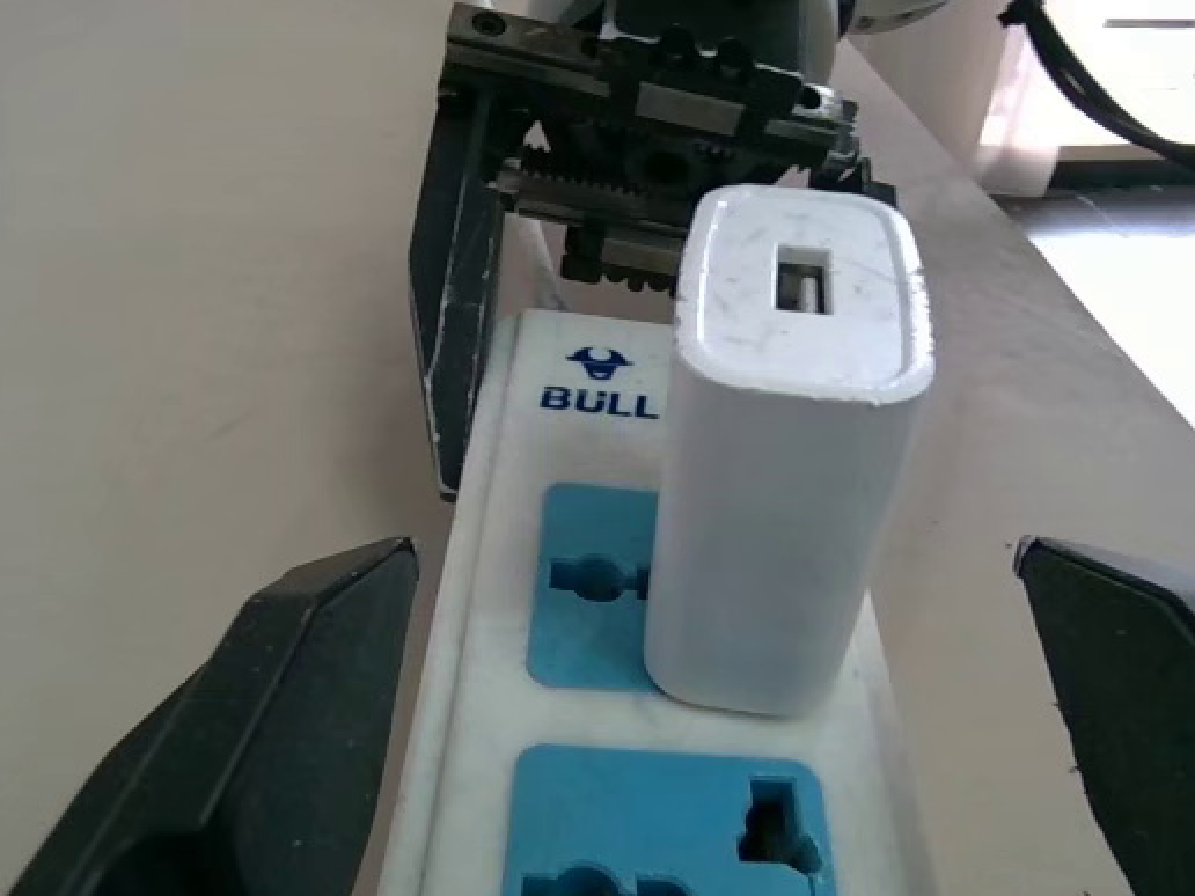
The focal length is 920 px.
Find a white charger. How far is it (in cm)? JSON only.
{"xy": [790, 441], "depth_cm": 8.2}
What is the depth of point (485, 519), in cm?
12.7
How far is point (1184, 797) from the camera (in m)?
0.074
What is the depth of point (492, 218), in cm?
15.5
